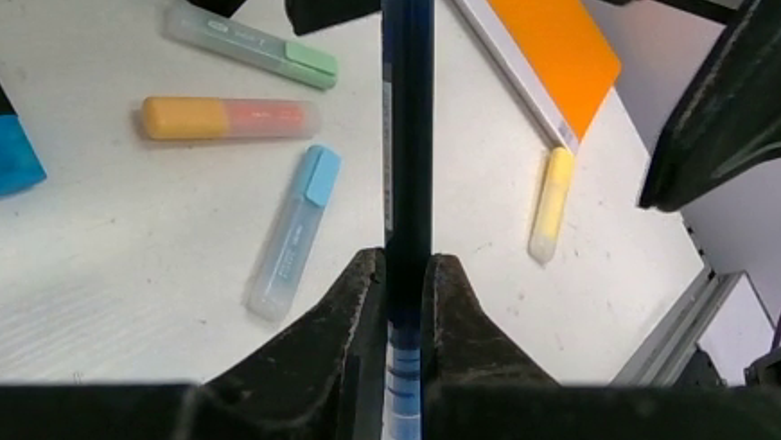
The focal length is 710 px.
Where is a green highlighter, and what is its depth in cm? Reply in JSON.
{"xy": [191, 26], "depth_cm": 41.0}
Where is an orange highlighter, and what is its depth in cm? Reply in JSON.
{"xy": [171, 119], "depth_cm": 37.3}
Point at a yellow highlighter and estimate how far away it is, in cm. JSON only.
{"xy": [562, 160], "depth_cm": 64.0}
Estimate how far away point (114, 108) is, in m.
0.371
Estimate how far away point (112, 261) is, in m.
0.341
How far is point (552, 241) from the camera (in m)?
0.593
